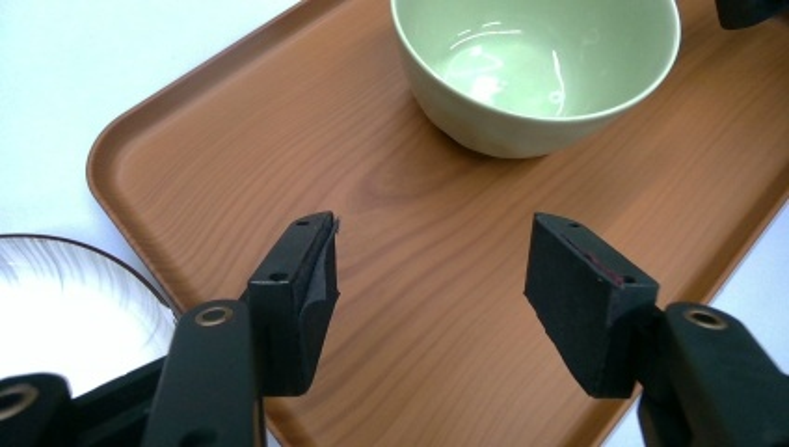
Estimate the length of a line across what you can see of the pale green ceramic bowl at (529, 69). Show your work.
Actual size ≈ 10.1 cm
Edges: (408, 79), (663, 79)
Size in the image = 663 − 408 = 255 px
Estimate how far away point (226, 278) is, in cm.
19.0
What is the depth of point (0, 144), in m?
0.214
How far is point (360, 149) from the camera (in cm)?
21.7
